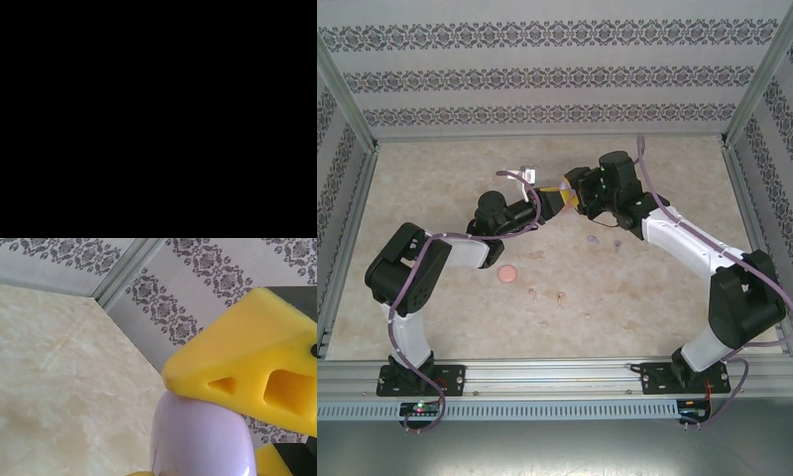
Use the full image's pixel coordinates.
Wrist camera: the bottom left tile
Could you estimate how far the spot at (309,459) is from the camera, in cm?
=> Approximately 14 centimeters.
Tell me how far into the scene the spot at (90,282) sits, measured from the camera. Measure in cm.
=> Approximately 73 centimeters.
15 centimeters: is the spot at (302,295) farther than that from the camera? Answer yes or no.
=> No.
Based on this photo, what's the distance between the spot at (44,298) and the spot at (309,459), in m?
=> Approximately 0.52 meters.
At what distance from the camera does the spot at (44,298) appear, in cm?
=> Approximately 58 centimeters.
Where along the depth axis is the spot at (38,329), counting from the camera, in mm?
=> Approximately 499 millimeters.
